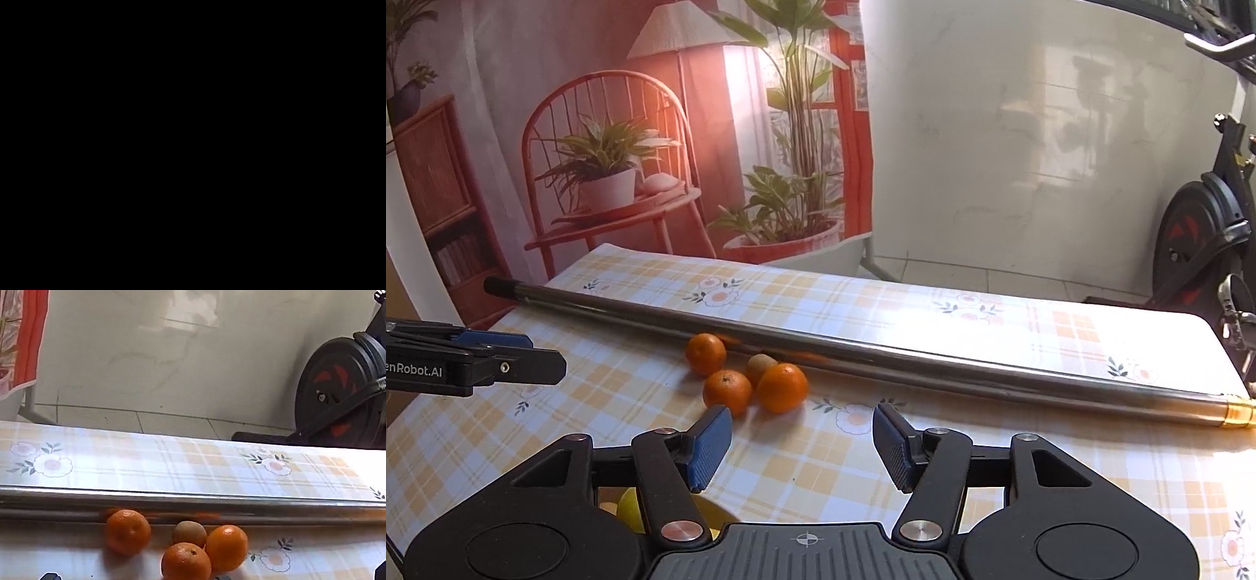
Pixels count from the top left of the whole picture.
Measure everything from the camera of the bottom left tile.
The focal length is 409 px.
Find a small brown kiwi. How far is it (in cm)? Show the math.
Position in the image: (189, 534)
Endpoints: (173, 531), (207, 535)
Span in pixels = sqrt((207 - 173)^2 + (535 - 531)^2) = 34 px
Real span ≈ 2.7 cm
Distance = focal length * real span / span in pixels = 409 * 2.7 / 34 = 32.5 cm
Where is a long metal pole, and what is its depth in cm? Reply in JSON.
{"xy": [88, 502], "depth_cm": 32.4}
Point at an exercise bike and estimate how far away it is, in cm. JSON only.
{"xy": [361, 390], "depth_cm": 109.7}
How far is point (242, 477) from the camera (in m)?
0.443
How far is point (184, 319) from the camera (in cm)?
133.1
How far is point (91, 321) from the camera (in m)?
1.267
